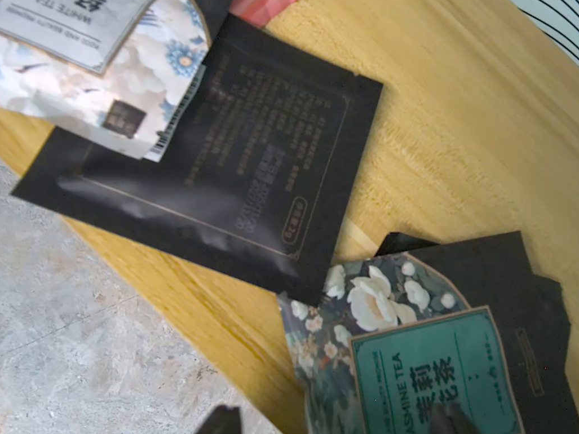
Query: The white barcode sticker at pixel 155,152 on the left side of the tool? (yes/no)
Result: yes
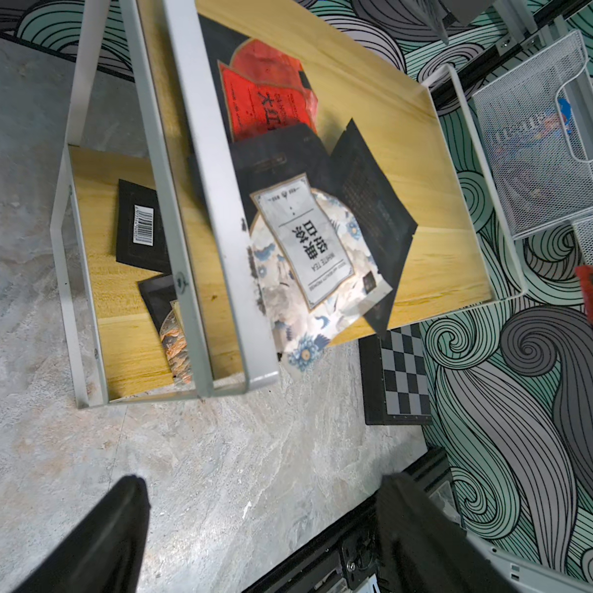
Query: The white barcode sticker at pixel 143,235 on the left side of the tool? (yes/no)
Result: yes
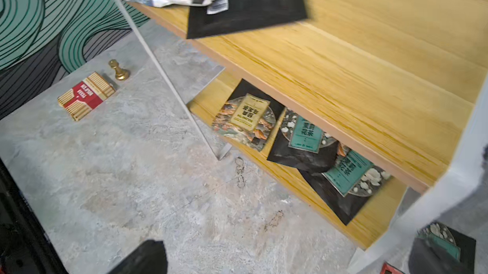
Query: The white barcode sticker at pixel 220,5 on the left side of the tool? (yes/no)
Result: yes
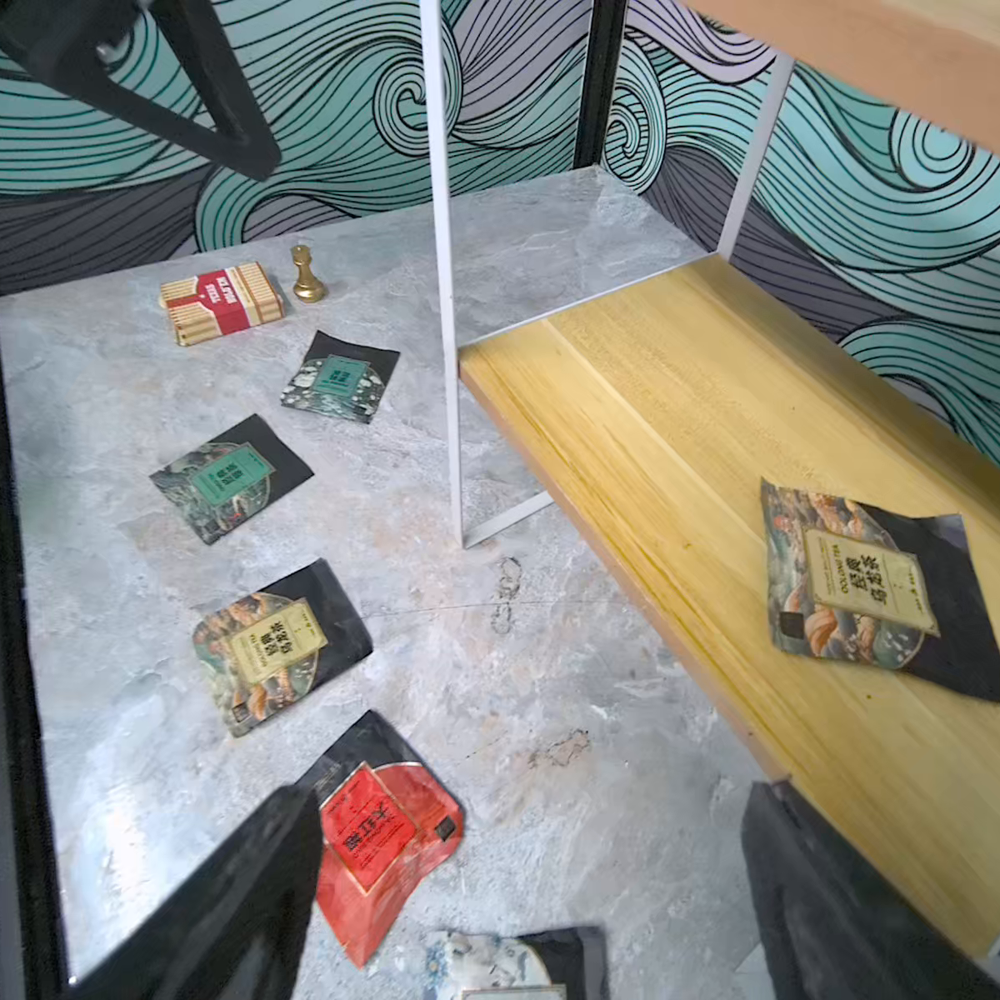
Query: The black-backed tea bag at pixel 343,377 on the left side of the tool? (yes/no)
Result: yes
